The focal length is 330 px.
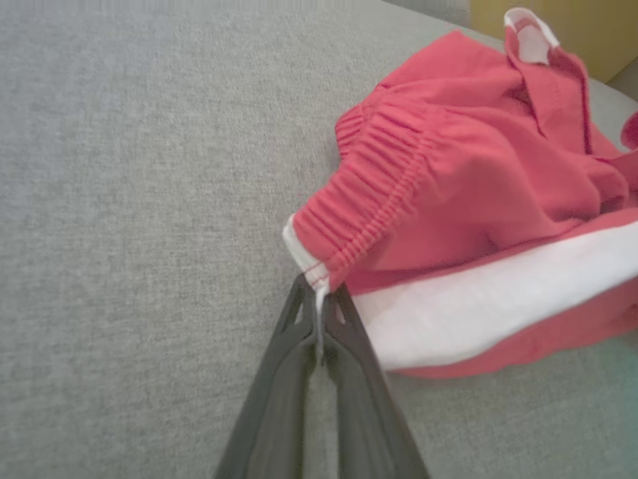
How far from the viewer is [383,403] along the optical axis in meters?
0.06

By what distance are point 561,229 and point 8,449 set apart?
0.17 m

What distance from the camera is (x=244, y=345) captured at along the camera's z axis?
4.11 inches

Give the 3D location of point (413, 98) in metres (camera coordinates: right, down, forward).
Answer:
(0.038, -0.058, 0.135)

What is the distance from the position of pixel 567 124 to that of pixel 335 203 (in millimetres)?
148

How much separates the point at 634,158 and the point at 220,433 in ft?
0.68

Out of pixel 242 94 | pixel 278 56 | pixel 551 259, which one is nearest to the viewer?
pixel 551 259

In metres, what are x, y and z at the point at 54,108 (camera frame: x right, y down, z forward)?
(-0.102, -0.051, 0.122)

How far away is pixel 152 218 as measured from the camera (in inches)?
4.47

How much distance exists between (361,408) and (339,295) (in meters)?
0.03

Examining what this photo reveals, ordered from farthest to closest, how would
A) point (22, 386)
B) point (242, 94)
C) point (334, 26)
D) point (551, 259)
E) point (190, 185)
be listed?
1. point (334, 26)
2. point (242, 94)
3. point (190, 185)
4. point (551, 259)
5. point (22, 386)

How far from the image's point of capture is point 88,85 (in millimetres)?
133

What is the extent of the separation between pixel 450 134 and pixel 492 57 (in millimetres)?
111

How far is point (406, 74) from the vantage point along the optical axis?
0.15 meters

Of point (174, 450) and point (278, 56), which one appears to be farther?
point (278, 56)

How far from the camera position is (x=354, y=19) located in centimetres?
24.9

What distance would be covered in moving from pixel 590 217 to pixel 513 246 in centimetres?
4.3

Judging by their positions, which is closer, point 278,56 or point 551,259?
point 551,259

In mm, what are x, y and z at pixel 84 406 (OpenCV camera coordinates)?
(-64, 45, 84)

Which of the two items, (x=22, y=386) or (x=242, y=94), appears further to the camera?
(x=242, y=94)

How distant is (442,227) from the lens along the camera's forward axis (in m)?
0.10

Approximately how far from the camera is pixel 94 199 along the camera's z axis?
11.0 centimetres

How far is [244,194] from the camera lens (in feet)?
0.43
